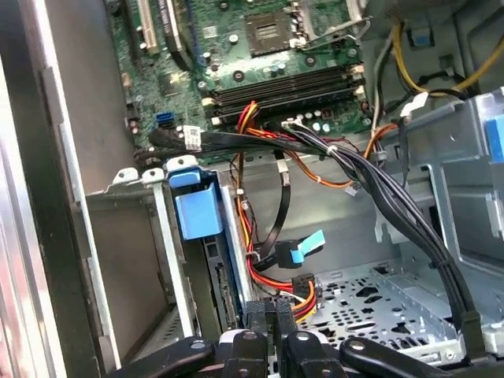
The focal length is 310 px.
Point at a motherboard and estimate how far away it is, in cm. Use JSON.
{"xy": [197, 59], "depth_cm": 30.6}
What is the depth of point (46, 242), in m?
0.166
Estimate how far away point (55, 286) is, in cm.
16.6
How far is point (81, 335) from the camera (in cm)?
16.6
